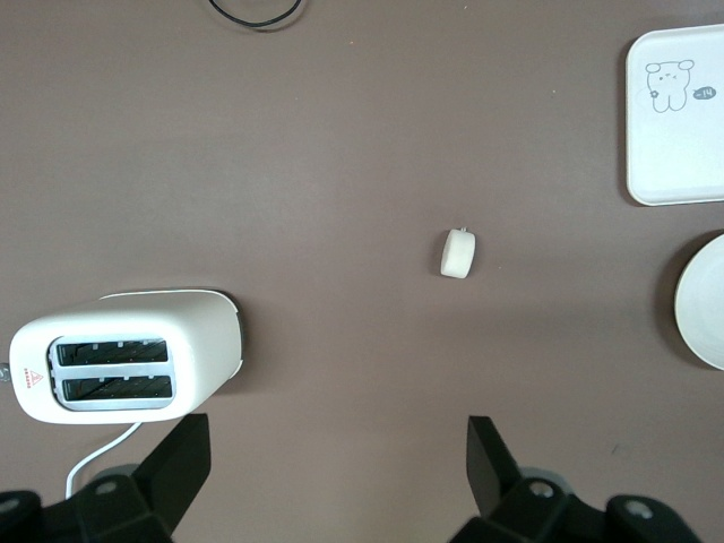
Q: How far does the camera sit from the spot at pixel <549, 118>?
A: Approx. 584 mm
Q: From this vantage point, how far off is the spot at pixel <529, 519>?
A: Approx. 94 mm
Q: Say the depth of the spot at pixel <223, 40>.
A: Approx. 592 mm
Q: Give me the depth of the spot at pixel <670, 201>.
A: Approx. 586 mm
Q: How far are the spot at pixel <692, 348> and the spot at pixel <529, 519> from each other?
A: Approx. 652 mm
